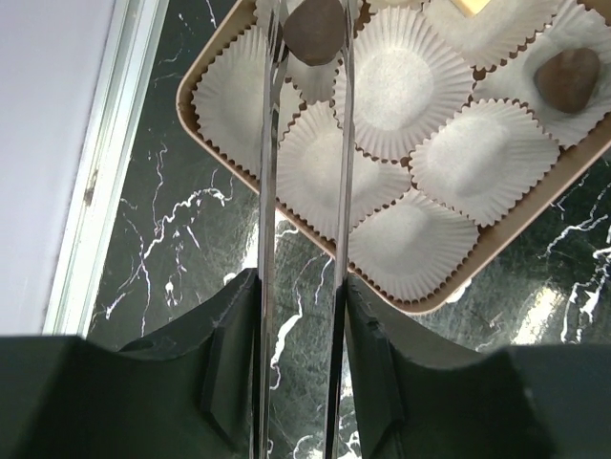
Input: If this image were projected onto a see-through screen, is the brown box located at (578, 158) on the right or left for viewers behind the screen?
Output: Left.
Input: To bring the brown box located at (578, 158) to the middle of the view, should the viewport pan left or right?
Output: Right.
